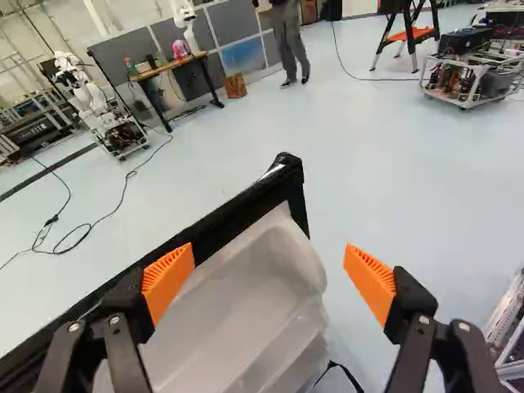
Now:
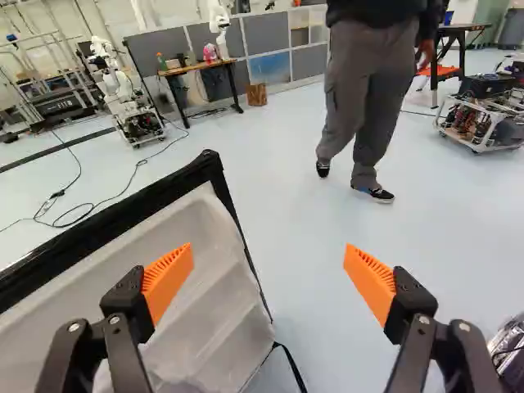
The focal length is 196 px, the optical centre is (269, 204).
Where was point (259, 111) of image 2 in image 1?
[240, 103]
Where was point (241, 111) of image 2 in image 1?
[222, 106]
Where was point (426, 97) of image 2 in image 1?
[406, 62]
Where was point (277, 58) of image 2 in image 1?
[249, 45]
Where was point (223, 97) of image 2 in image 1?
[200, 94]
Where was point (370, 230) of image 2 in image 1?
[374, 202]
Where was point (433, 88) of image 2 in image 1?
[411, 52]
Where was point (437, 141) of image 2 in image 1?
[424, 104]
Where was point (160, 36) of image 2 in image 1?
[124, 40]
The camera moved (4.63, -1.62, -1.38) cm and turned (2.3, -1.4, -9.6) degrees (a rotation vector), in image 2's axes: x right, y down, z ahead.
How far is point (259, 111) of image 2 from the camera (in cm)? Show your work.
In image 1: (240, 103)
Lens distortion: small
Without the rotation = (240, 103) rotated by (-2.3, 1.4, 9.6) degrees = (262, 110)
Disparity in x = 262 - 259 = 3 px, too small to triangulate
Depth by eye ≈ 304.3 cm
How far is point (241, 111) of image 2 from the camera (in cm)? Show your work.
In image 1: (222, 106)
Lens distortion: small
Without the rotation = (222, 106) rotated by (-2.3, 1.4, 9.6) degrees = (244, 110)
Disparity in x = 244 - 241 = 3 px, too small to triangulate
Depth by eye ≈ 311.8 cm
